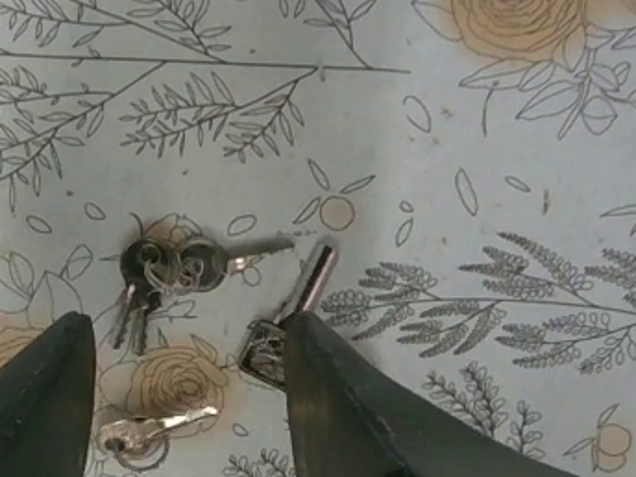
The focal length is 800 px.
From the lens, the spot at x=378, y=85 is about 21.6 centimeters away.
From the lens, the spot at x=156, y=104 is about 20.9 centimeters away.
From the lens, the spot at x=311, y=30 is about 21.2 centimeters away.
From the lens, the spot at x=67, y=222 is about 20.8 centimeters away.
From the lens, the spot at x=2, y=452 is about 8.0 centimeters away.
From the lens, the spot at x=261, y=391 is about 22.0 centimeters away.
